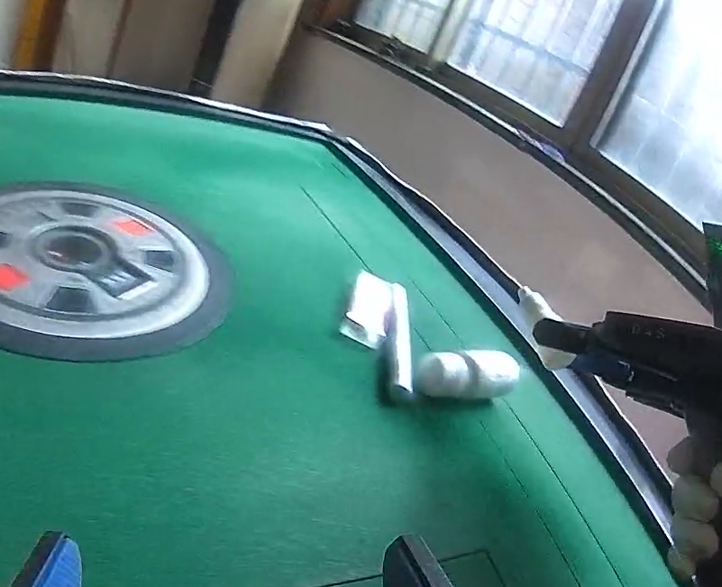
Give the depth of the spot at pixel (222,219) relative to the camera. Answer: Relative to the camera, the spot at pixel (222,219) sits at a depth of 1.6 feet.
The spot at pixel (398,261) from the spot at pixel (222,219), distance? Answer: Taking depth into account, the spot at pixel (398,261) and the spot at pixel (222,219) are 0.6 feet apart.
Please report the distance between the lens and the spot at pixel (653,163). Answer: The range from the camera to the spot at pixel (653,163) is 4.1 feet.
